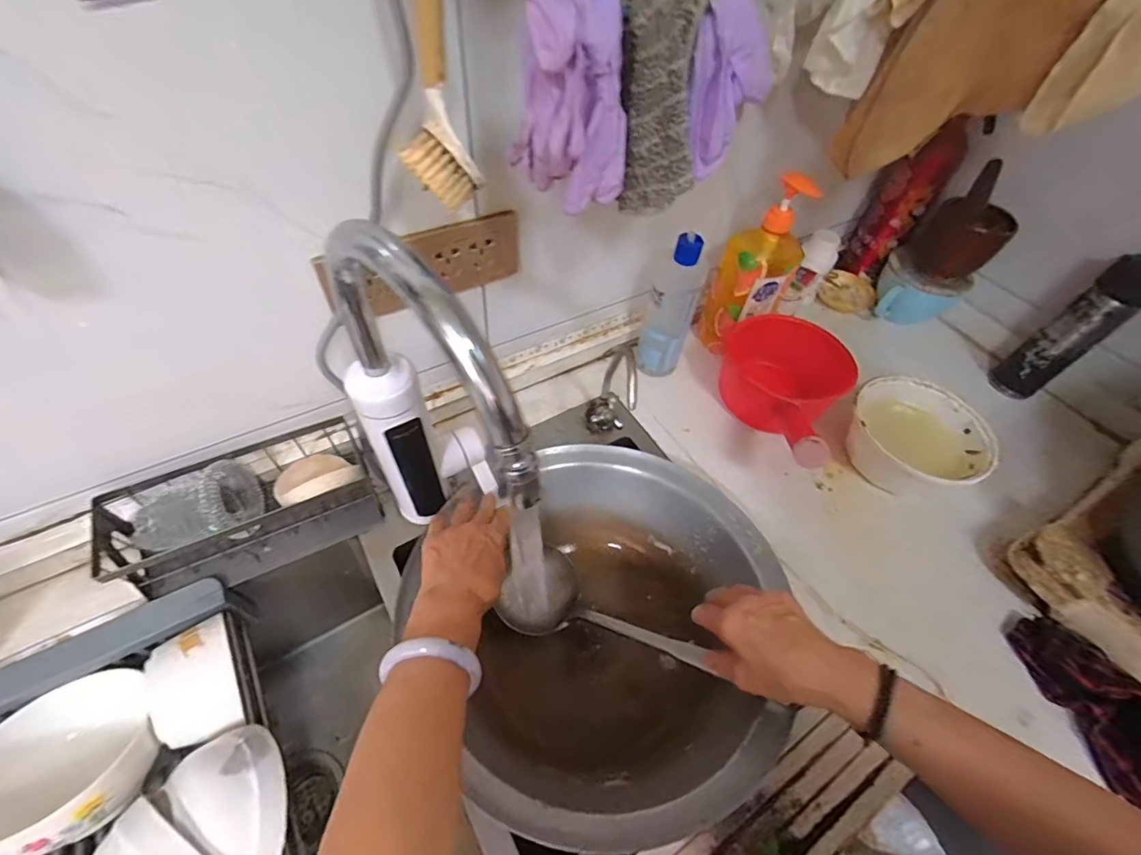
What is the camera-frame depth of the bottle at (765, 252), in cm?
67.3
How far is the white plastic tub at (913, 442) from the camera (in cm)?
64.1
